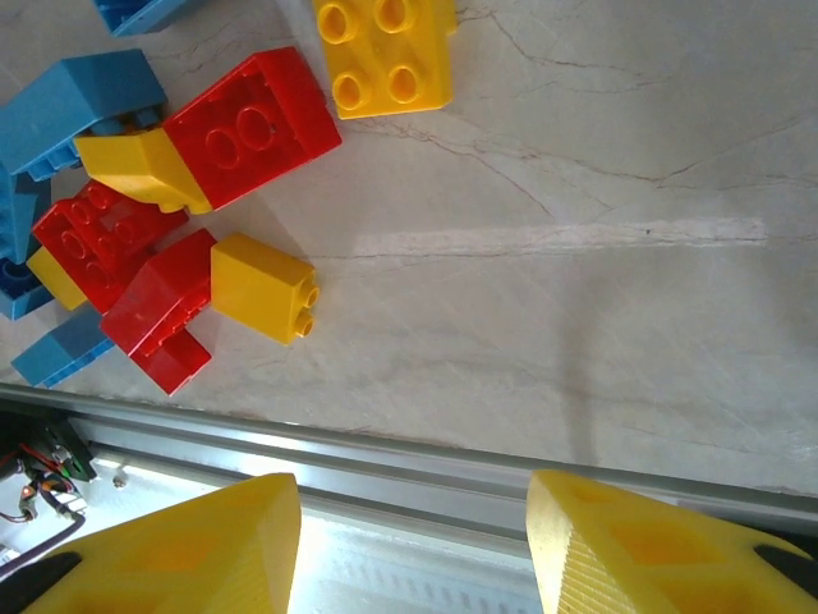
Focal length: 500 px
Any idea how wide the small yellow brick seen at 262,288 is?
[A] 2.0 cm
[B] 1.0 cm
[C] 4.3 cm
[C]
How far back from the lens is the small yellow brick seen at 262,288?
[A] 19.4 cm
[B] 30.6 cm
[A]
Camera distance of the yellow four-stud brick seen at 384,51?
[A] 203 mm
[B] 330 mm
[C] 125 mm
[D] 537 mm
[C]
